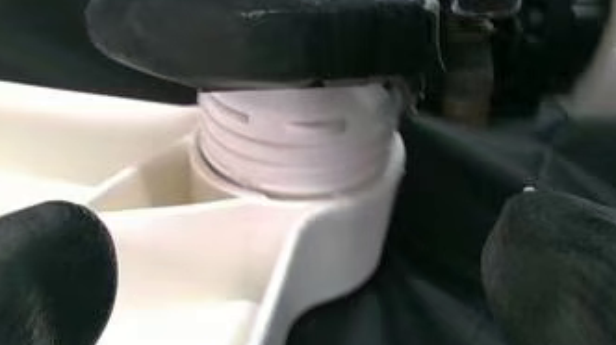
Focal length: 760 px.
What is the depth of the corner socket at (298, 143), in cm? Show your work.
True span ~ 5.0 cm
Opposite edges: (193, 148), (391, 139)
Span in the image = sqrt((391 - 193)**2 + (148 - 139)**2) = 198 px
Depth = focal length * true span / span in the image = 760 * 5.0 / 198 = 19.2 cm
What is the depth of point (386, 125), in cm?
18.4
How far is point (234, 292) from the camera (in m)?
0.185
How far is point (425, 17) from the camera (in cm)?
13.3
